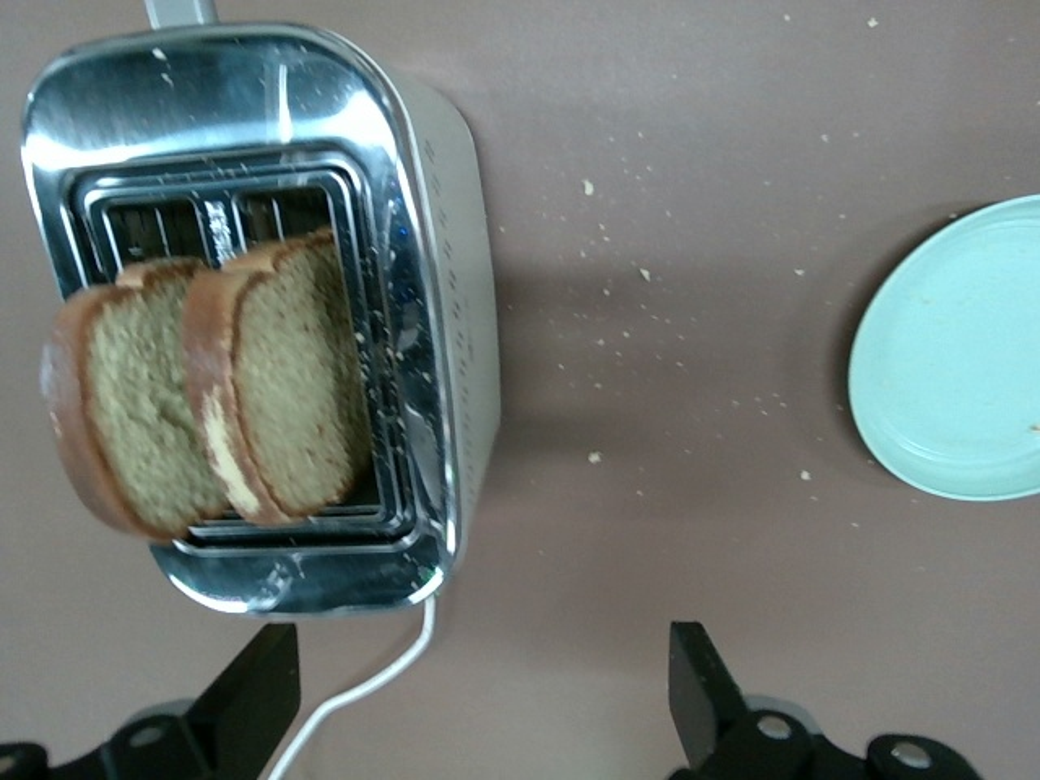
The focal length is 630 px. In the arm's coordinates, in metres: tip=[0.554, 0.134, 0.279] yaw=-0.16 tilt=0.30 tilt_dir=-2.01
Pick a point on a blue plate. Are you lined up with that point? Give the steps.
Blue plate: at (944, 372)
Where the gripper would land: (543, 335)
Offset right in the picture ~ 0.264 m
Offset up in the picture ~ -0.024 m
Picture right, in the arm's axes = (cos(yaw), sin(yaw)) = (cos(-0.16), sin(-0.16)) = (0.987, -0.159)
Picture up, in the arm's axes = (-sin(yaw), cos(yaw)) = (0.159, 0.987)
Move = offset right * picture right + offset up * picture up = 0.264 * (0.987, -0.159) + (-0.024) * (0.159, 0.987) = (0.257, -0.066) m
Target = tip + move = (0.554, 0.134) + (0.257, -0.066) = (0.811, 0.068) m
Length of the move = sqrt(0.257**2 + (-0.066)**2) = 0.265 m
Lined up (within 0.02 m)? 0.265 >= 0.02, so no
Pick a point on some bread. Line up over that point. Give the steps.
Bread: at (132, 454)
Where the gripper would land: (543, 335)
Offset right in the picture ~ -0.138 m
Offset up in the picture ~ 0.018 m (measured in the arm's xy plane; from this camera angle, the point appears below the landing spot)
Picture right, in the arm's axes = (cos(yaw), sin(yaw)) = (cos(-0.16), sin(-0.16)) = (0.987, -0.159)
Picture up, in the arm's axes = (-sin(yaw), cos(yaw)) = (0.159, 0.987)
Move = offset right * picture right + offset up * picture up = -0.138 * (0.987, -0.159) + 0.018 * (0.159, 0.987) = (-0.133, 0.040) m
Target = tip + move = (0.554, 0.134) + (-0.133, 0.040) = (0.421, 0.174) m
Length of the move = sqrt((-0.133)**2 + 0.040**2) = 0.139 m
Lined up to begin with (within 0.02 m)? 0.139 >= 0.02, so no
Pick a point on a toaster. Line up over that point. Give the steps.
Toaster: at (207, 142)
Where the gripper would land: (543, 335)
Offset right in the picture ~ -0.109 m
Offset up in the picture ~ 0.124 m
Picture right, in the arm's axes = (cos(yaw), sin(yaw)) = (cos(-0.16), sin(-0.16)) = (0.987, -0.159)
Picture up, in the arm's axes = (-sin(yaw), cos(yaw)) = (0.159, 0.987)
Move = offset right * picture right + offset up * picture up = -0.109 * (0.987, -0.159) + 0.124 * (0.159, 0.987) = (-0.088, 0.140) m
Target = tip + move = (0.554, 0.134) + (-0.088, 0.140) = (0.466, 0.274) m
Length of the move = sqrt((-0.088)**2 + 0.140**2) = 0.165 m
Lined up to begin with (within 0.02 m)? 0.165 >= 0.02, so no
